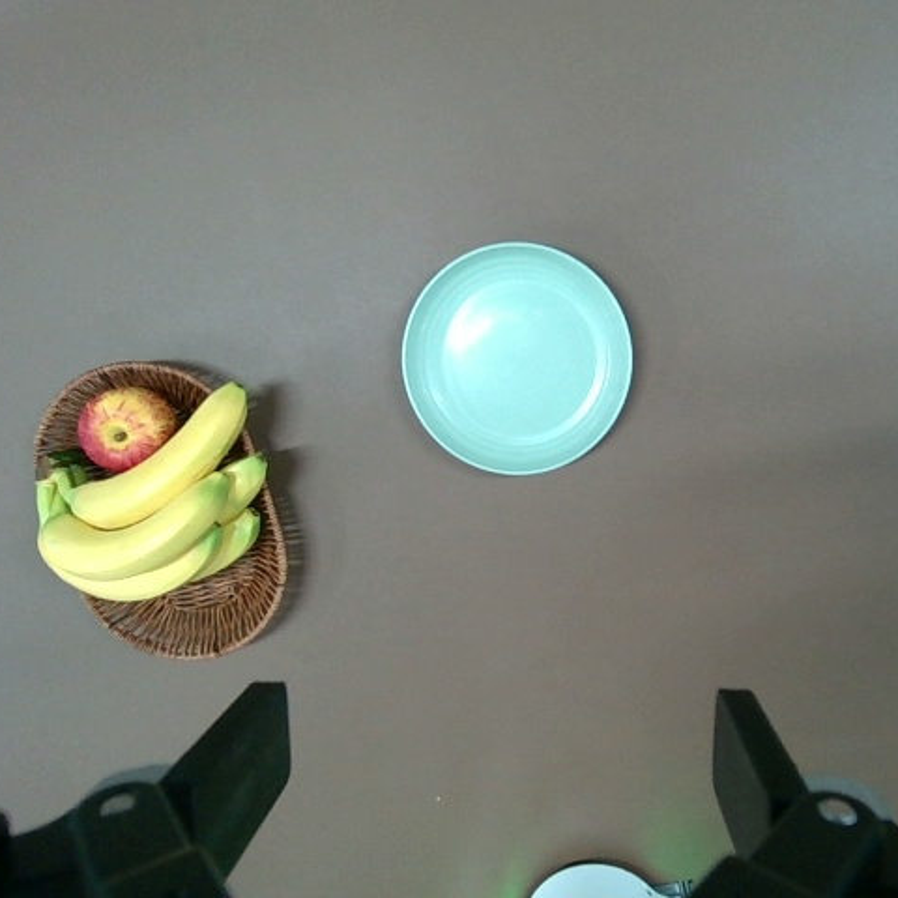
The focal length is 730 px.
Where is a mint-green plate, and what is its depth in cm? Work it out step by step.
Location: (515, 347)
Edges: (517, 244), (517, 474)
Size in pixels = 474 − 244 = 230 px
Physical size ≈ 19.8 cm
Depth = focal length × physical size / size in pixels = 730 × 19.8 / 230 = 62.8 cm
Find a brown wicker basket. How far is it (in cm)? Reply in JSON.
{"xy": [219, 612], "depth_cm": 68.9}
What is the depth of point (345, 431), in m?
0.666
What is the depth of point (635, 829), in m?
0.732
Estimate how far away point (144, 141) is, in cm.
62.4
